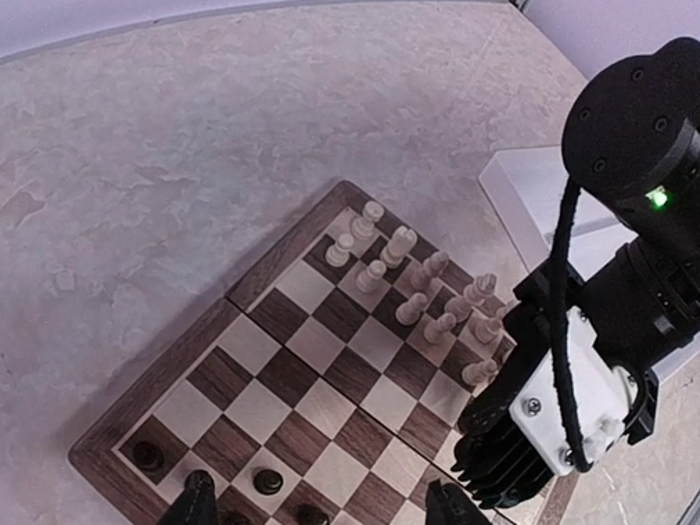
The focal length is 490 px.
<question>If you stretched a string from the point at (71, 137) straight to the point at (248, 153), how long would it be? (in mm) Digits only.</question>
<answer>157</answer>
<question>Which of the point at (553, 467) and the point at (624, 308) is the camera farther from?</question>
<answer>point at (624, 308)</answer>
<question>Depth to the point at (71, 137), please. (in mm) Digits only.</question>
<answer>361</answer>
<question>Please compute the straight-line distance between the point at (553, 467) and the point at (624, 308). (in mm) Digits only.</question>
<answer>81</answer>
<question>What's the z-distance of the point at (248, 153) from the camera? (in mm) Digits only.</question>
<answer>405</answer>
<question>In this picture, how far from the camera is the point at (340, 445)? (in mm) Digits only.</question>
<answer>285</answer>
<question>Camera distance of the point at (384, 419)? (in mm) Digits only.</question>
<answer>302</answer>
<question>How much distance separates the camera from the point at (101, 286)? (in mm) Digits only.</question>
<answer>312</answer>
